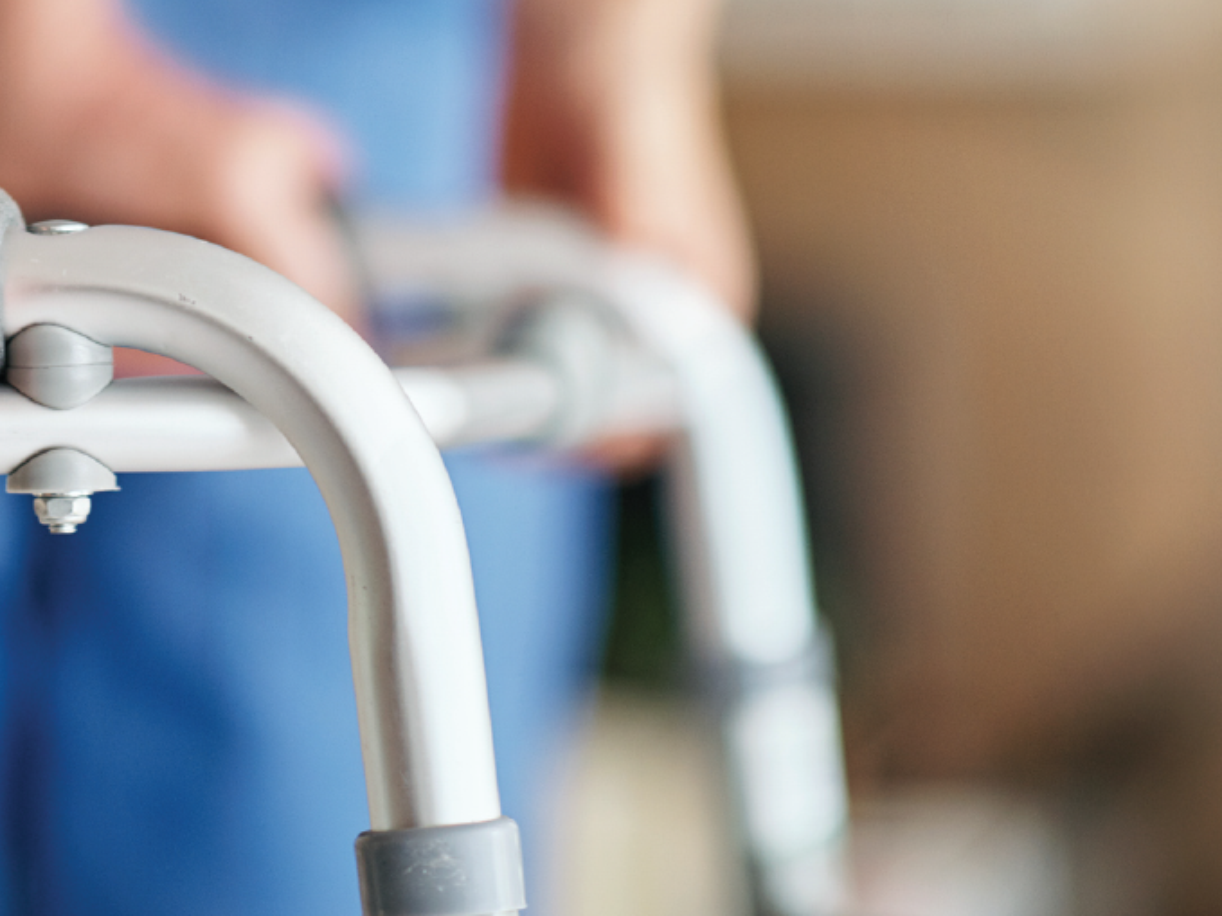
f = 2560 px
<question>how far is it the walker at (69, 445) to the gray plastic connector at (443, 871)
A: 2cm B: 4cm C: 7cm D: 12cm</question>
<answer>D: 12cm</answer>
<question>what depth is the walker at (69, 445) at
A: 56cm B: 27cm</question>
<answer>A: 56cm</answer>
